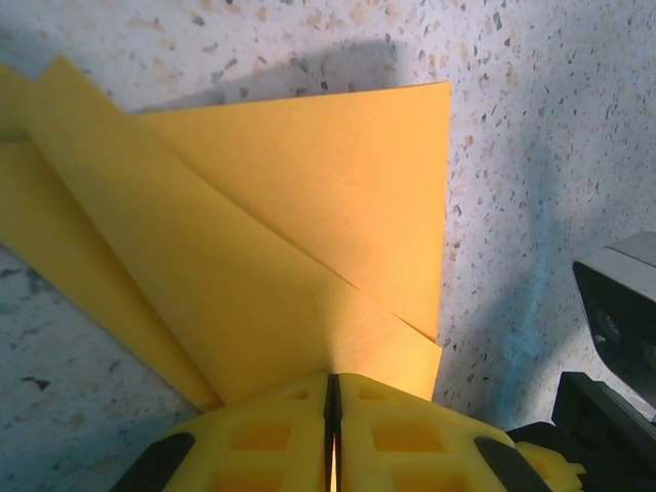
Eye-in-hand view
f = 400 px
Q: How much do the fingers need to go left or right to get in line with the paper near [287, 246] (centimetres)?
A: Left 0.9 cm
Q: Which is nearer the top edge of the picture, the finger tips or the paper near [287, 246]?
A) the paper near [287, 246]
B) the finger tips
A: A)
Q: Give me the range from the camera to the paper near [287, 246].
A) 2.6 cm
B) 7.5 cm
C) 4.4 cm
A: B)
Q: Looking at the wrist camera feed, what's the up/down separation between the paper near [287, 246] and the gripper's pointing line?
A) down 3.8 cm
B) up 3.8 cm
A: B)
